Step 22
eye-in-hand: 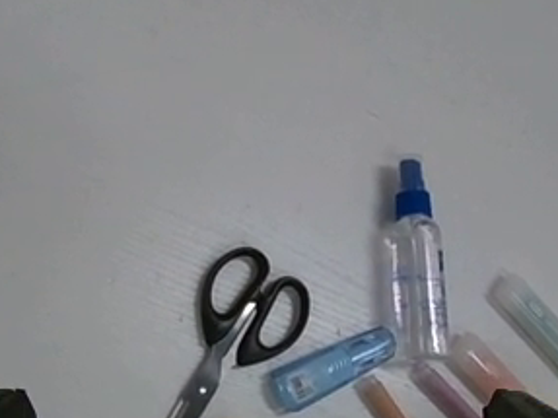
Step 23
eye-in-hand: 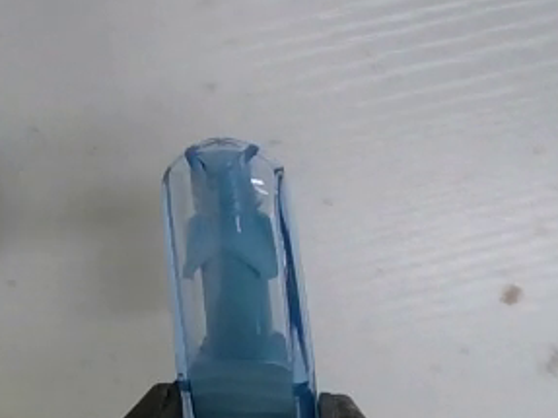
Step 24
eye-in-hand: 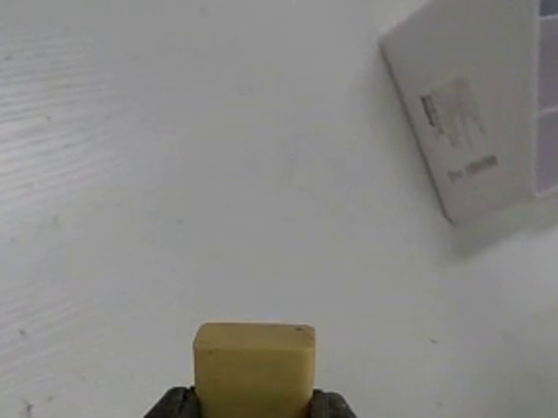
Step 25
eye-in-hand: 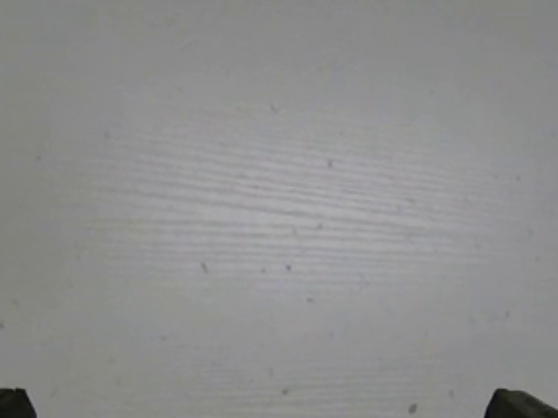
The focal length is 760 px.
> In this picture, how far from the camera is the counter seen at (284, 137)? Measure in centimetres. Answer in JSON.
{"value_cm": 40.7}
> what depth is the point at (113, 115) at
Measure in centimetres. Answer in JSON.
{"value_cm": 38.3}
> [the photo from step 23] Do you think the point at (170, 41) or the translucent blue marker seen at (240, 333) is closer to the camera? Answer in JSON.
{"value": "translucent blue marker seen at (240, 333)"}
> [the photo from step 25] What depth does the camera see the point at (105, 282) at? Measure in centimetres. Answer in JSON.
{"value_cm": 36.0}
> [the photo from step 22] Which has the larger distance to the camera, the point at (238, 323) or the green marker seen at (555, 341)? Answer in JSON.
{"value": "green marker seen at (555, 341)"}
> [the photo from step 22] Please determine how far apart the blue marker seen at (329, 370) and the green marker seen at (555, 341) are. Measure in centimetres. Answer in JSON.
{"value_cm": 17.3}
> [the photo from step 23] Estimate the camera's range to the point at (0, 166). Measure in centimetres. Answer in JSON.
{"value_cm": 19.1}
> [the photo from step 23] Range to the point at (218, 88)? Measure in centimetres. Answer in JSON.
{"value_cm": 18.8}
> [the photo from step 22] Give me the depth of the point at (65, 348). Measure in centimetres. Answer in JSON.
{"value_cm": 38.5}
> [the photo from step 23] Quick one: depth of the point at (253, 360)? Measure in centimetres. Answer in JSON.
{"value_cm": 13.1}
